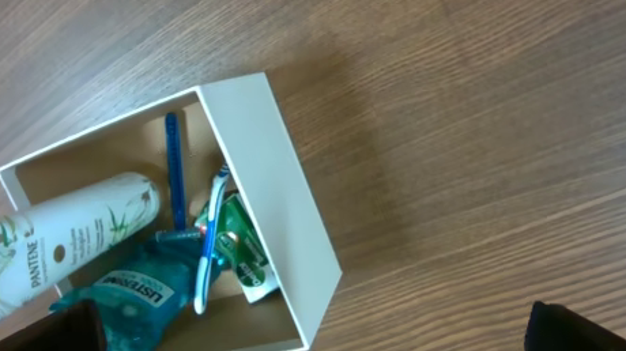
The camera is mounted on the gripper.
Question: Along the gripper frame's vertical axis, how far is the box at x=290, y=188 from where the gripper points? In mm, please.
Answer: Move 89 millimeters down.

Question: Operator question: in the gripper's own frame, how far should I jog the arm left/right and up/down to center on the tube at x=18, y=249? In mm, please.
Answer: Move 187 millimeters left and 88 millimeters down.

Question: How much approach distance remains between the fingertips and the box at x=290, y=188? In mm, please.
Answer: About 226 millimeters.

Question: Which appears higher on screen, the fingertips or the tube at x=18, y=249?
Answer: The tube at x=18, y=249 is higher in the picture.

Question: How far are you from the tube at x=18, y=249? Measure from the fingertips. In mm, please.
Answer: About 252 millimeters.

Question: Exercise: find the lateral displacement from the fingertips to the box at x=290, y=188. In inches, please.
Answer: 1 inch to the left.

